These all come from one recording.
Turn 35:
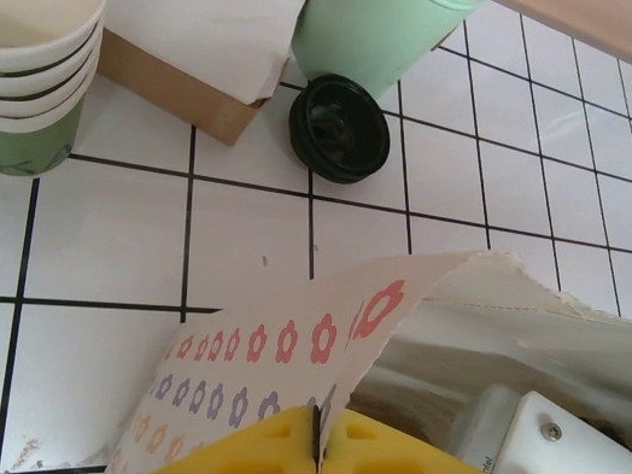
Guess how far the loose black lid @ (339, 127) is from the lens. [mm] About 416 mm.
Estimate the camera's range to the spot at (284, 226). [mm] About 382 mm.
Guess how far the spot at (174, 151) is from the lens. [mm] About 357 mm.
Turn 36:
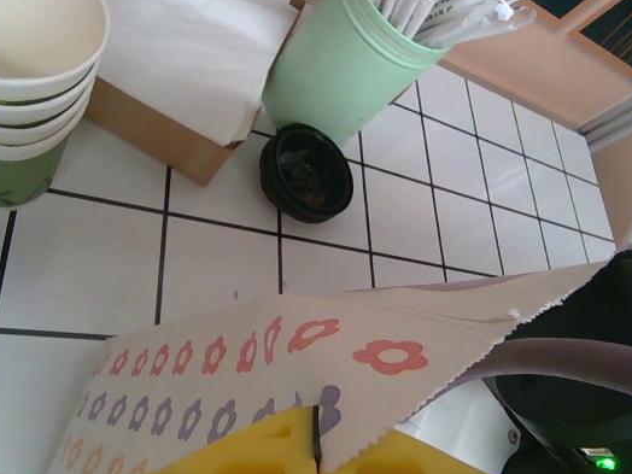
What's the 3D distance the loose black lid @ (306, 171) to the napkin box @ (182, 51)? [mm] About 144 mm.
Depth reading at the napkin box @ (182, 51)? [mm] About 383 mm.
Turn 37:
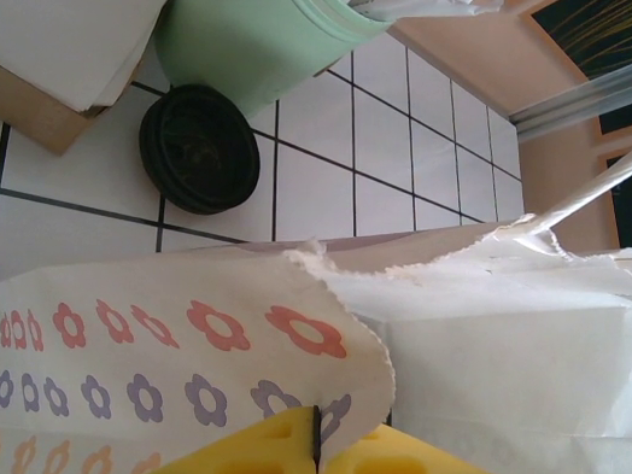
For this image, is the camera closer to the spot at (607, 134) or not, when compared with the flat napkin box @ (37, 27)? Nope.
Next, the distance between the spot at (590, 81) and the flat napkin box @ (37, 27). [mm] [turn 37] About 767 mm.
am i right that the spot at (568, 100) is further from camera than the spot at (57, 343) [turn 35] Yep.
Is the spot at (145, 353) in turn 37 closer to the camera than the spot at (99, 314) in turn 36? Yep.
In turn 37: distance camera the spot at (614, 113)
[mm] About 749 mm.
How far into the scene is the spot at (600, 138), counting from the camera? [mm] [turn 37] About 758 mm.
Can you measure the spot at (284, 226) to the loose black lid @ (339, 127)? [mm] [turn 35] About 103 mm.
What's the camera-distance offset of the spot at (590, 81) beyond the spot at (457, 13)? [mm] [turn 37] About 481 mm.
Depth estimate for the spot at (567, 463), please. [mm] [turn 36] About 126 mm.
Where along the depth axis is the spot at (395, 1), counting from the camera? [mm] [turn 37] About 272 mm.
